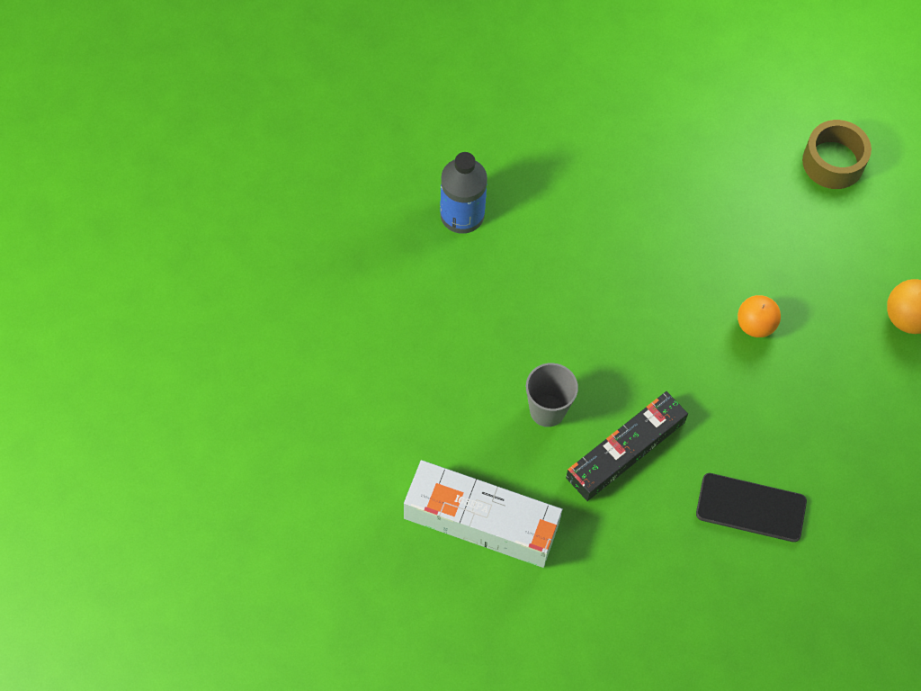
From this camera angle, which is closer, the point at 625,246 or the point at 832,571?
the point at 832,571

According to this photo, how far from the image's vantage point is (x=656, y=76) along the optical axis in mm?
2804

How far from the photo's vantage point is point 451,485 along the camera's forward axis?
2.43 meters

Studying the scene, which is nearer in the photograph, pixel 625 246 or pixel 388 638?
pixel 388 638

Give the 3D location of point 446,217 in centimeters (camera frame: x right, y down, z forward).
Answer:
(-2.1, -19.6, 264.8)

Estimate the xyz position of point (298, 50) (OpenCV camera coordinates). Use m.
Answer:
(-0.263, -0.478, 2.808)

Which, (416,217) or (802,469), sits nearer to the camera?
(802,469)

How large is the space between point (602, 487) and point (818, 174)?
62.9 centimetres

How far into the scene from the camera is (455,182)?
2563 mm

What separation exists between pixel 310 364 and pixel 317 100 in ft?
1.52

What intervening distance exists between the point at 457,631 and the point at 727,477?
0.45 metres

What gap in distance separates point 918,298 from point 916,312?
2.2cm

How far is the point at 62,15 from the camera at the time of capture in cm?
282.6

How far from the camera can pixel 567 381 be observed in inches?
98.46

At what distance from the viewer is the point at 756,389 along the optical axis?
101.29 inches

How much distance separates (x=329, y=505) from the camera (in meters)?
2.48

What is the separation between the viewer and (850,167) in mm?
2684

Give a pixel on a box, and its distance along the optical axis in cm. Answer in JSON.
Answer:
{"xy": [626, 445], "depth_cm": 248.9}
